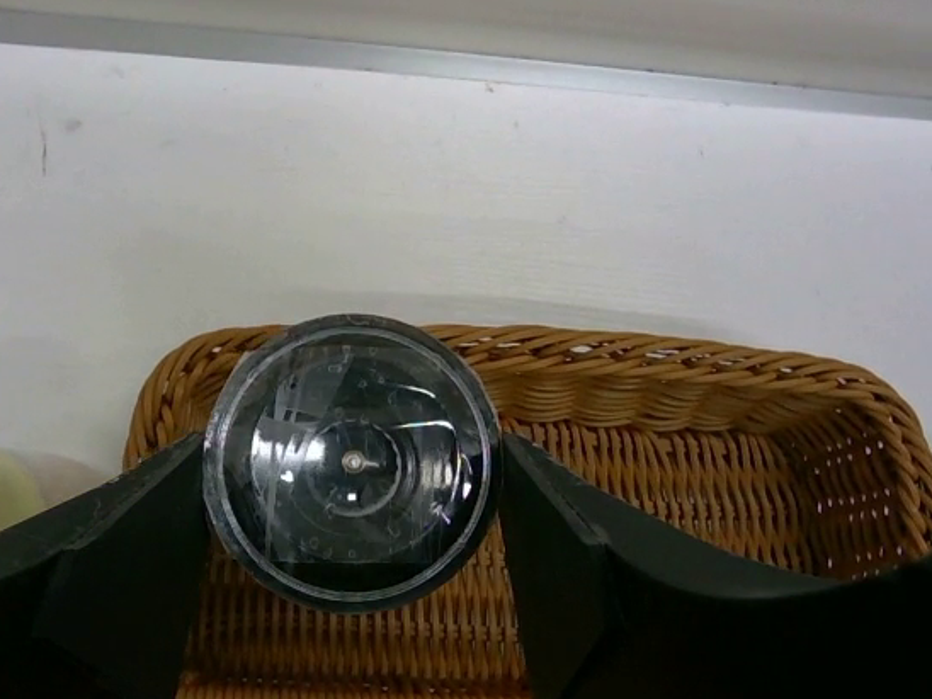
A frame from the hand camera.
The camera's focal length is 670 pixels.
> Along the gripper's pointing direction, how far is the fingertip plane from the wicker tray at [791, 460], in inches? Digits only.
3
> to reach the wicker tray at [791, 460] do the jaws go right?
Yes.
